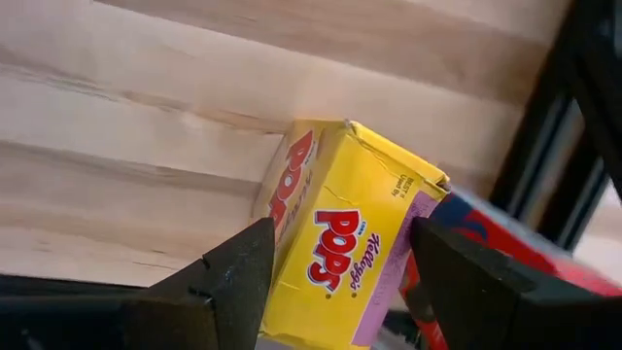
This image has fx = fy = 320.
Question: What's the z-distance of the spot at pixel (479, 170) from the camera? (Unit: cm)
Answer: 23.9

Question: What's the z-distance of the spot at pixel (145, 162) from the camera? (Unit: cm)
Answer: 20.2

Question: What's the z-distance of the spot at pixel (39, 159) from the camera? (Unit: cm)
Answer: 19.2

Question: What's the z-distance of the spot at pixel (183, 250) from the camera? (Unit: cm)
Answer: 22.6

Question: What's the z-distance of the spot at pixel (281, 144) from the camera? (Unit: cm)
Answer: 20.8

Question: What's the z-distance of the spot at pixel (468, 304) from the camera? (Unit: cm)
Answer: 7.3

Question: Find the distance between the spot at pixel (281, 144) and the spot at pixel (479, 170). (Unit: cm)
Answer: 15.2

